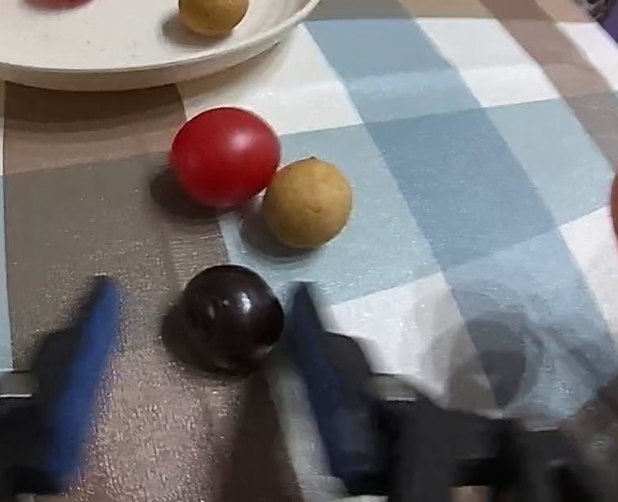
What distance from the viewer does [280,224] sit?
0.136 metres

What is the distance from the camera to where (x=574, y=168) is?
208 millimetres

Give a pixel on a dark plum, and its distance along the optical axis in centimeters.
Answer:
(232,319), 11.5 centimeters

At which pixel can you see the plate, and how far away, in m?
(87,38), 0.168 m

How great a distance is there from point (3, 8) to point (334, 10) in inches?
6.20

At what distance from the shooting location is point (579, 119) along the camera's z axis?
231 millimetres

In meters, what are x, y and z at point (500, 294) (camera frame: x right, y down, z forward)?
(0.067, 0.017, 0.163)

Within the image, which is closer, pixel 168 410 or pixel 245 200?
pixel 168 410

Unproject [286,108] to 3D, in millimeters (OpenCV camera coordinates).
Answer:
(-8, -53, 179)

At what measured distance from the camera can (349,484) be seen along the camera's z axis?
7.6 centimetres

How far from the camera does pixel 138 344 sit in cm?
12.4

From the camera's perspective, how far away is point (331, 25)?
213 mm

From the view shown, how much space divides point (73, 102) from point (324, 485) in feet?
0.492

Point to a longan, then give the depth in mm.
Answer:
[306,202], 133 mm

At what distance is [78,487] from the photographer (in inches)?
4.04

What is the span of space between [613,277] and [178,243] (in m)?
0.176

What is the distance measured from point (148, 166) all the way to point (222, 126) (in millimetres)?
34

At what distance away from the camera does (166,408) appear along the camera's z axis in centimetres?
11.9

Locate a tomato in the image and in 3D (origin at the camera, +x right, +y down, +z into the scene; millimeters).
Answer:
[226, 156], at (-23, -26, 132)

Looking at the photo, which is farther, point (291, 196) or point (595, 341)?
point (595, 341)

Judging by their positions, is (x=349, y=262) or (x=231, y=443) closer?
(x=231, y=443)
